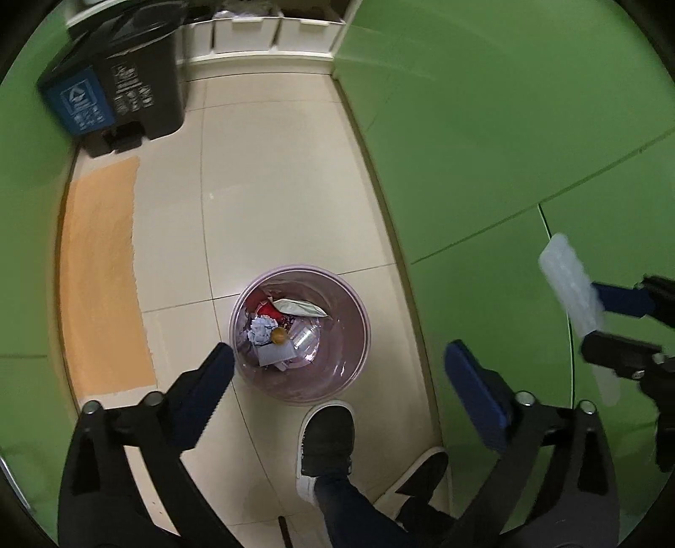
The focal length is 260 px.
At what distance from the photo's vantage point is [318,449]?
0.46 meters

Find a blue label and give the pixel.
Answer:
[82,103]

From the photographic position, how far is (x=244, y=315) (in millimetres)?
453

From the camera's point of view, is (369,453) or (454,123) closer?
(454,123)

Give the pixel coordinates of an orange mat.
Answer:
(101, 274)

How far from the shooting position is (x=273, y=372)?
495mm

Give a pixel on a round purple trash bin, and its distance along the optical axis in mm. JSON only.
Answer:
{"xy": [342, 379], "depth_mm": 391}

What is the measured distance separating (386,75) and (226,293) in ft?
2.13

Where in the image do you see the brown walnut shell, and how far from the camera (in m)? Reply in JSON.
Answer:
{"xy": [278, 335], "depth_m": 0.503}

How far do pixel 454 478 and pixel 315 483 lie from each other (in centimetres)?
41.8

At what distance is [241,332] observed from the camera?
17.90 inches

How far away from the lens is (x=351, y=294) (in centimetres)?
39.1

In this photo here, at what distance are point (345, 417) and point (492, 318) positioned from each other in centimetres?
37.2

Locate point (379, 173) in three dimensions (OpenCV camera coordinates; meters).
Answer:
(0.114, -0.267, 0.655)

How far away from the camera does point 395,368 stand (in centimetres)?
61.1

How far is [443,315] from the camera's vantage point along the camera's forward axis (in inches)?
20.77

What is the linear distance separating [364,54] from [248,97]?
1.257 ft

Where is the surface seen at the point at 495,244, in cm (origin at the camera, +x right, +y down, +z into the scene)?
(26.1, -4.6, 36.8)

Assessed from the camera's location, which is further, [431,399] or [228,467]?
[431,399]

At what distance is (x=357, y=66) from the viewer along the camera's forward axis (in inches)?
23.48

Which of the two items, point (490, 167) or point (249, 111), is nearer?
point (490, 167)
